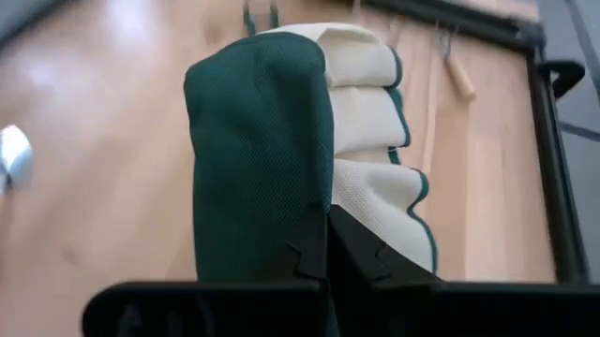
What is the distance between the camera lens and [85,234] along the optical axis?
0.287 meters

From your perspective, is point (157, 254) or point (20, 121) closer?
point (157, 254)

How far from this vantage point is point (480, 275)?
0.316 metres

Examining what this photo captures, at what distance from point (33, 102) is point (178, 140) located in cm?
17.8

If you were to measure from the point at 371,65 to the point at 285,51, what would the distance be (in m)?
0.044

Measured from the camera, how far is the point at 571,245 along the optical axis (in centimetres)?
33.3

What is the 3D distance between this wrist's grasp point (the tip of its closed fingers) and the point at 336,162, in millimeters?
23

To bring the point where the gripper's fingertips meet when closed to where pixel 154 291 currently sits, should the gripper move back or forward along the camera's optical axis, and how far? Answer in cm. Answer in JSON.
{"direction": "back", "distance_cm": 7.5}

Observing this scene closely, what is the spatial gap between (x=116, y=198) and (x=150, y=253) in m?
0.071

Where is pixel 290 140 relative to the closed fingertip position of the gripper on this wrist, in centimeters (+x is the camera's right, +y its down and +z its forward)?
(-1.4, -2.8, 0.0)

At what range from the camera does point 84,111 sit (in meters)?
0.357

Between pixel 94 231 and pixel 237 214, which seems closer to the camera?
pixel 237 214

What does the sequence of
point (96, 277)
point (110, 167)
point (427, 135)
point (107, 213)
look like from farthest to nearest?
point (427, 135), point (110, 167), point (107, 213), point (96, 277)

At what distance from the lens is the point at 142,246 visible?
0.288 meters

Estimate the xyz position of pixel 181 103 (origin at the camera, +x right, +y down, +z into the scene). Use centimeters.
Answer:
(-14.8, -8.2, 38.1)

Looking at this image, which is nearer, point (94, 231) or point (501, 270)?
point (94, 231)

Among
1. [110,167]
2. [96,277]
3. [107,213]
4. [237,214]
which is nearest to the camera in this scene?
[237,214]

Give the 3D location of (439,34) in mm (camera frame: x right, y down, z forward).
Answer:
(246, -235, 528)

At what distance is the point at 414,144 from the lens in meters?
0.395

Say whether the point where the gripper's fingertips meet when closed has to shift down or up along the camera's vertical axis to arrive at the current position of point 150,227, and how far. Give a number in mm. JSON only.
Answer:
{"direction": "down", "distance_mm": 40}

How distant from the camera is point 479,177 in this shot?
38.1cm

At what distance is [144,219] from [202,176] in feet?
0.719

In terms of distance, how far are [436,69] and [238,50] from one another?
44.1 centimetres

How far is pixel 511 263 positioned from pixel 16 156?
542mm

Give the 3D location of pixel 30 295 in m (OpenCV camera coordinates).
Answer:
(-0.229, 0.108, 0.257)

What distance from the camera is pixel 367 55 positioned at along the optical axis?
0.450 ft

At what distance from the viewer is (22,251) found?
273mm
